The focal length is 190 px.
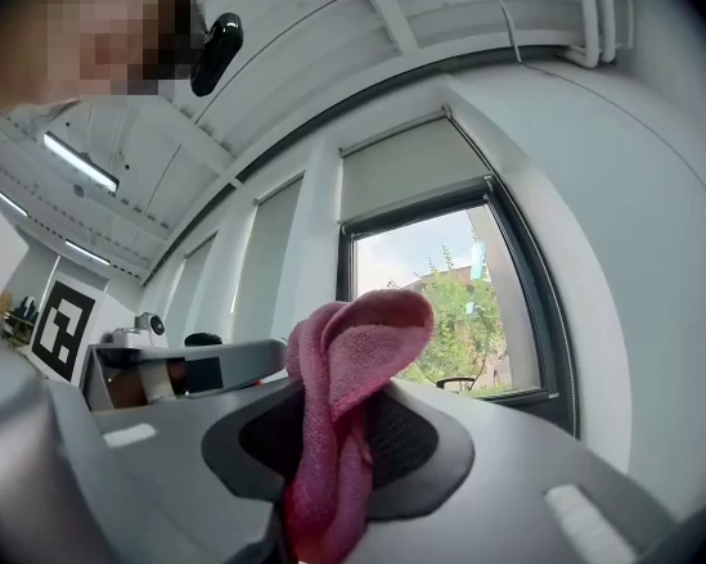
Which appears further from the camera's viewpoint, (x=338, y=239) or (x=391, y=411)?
(x=338, y=239)

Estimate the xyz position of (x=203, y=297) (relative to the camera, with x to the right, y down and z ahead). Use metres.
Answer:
(-0.943, 0.098, 1.044)

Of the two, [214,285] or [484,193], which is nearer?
[484,193]

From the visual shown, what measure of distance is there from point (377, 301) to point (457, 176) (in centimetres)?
89.1

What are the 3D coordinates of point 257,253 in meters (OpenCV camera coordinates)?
(-0.669, -0.200, 1.276)

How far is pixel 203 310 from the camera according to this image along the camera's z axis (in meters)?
1.024

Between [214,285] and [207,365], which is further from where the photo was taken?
[214,285]

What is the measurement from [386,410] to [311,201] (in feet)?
2.741

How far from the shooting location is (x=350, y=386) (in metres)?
0.075

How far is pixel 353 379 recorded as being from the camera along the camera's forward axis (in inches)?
3.00

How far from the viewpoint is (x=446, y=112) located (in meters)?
0.879

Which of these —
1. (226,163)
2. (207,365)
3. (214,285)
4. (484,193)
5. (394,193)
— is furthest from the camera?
(226,163)

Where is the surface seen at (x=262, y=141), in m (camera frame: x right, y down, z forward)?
(-0.685, -1.082, 1.220)

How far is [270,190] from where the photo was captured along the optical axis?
1537mm

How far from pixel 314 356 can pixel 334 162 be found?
1.275 m

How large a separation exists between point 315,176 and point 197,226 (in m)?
2.207

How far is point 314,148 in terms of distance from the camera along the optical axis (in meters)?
1.029

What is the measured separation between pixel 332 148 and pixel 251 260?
3.108ft

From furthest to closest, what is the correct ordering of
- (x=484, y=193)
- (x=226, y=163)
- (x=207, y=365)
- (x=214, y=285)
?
(x=226, y=163)
(x=214, y=285)
(x=484, y=193)
(x=207, y=365)

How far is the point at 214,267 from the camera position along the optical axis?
1153 mm

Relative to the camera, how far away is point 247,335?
1.004 m

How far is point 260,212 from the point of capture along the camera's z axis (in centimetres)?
154.2
